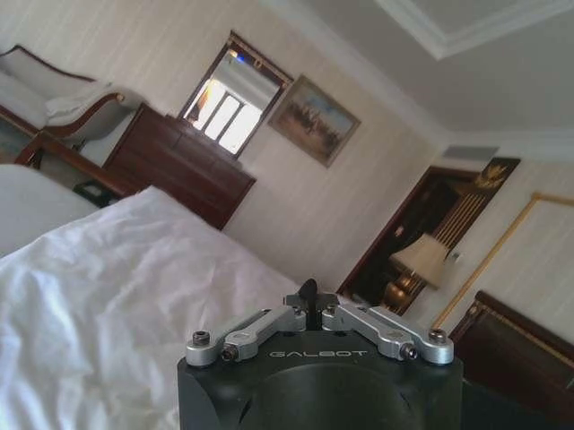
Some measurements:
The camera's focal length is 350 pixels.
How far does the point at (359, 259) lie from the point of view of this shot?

405.3 cm

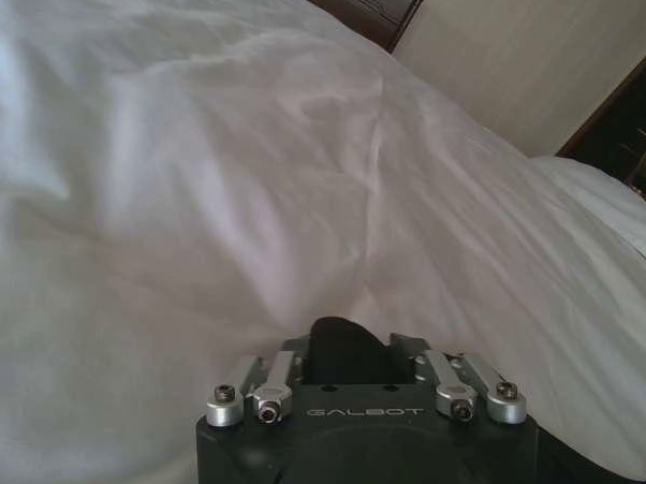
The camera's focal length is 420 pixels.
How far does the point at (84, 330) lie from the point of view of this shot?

14.6 cm

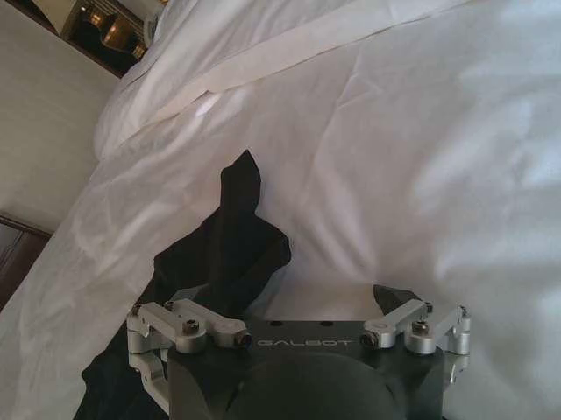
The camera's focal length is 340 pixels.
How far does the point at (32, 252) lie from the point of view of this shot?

256.6 cm

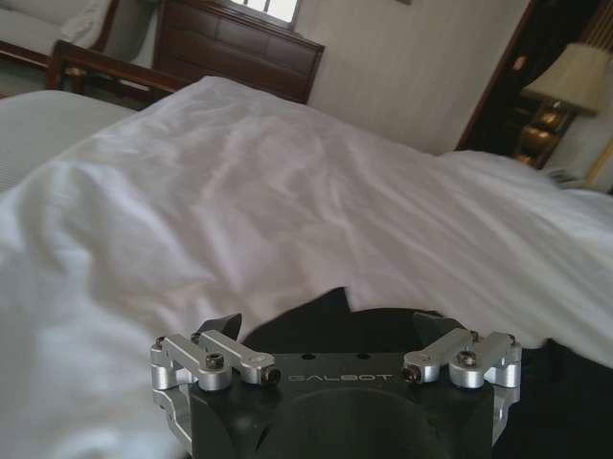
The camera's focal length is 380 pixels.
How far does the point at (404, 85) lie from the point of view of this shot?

330.6 cm

